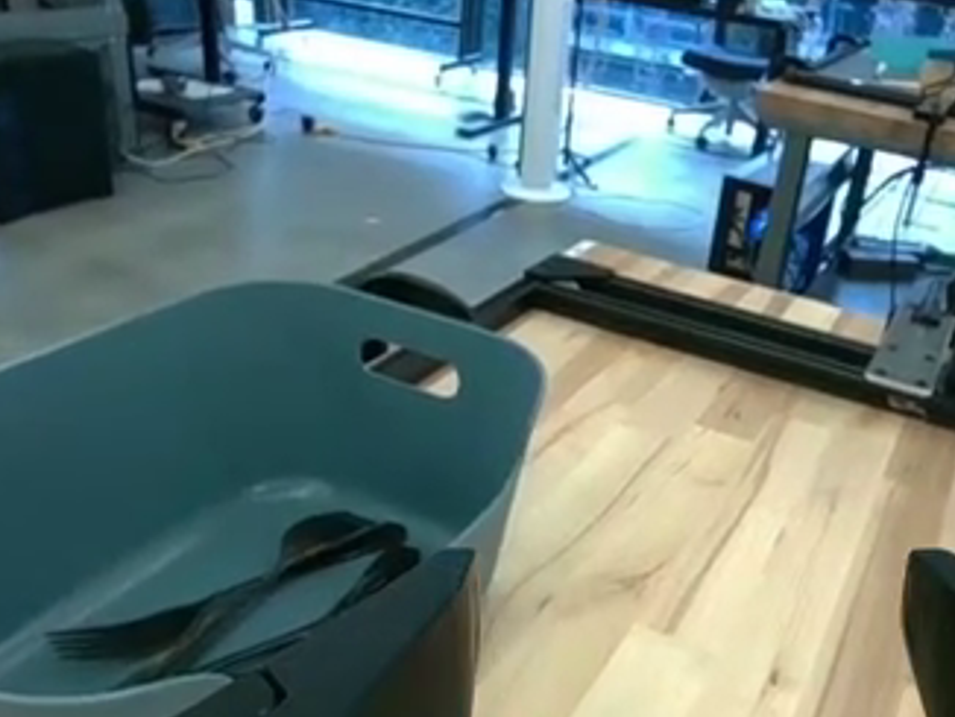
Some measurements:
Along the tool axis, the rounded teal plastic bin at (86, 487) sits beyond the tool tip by 28.6 cm.
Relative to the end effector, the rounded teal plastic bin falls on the left.
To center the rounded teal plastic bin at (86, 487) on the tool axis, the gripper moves 24.2 cm left and 11.2 cm down.
